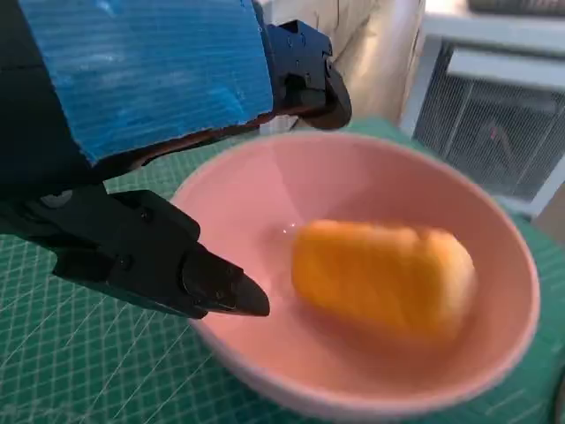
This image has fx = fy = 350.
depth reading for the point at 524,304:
16.7 cm
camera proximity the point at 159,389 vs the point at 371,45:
the point at 159,389
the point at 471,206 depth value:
22.5 cm
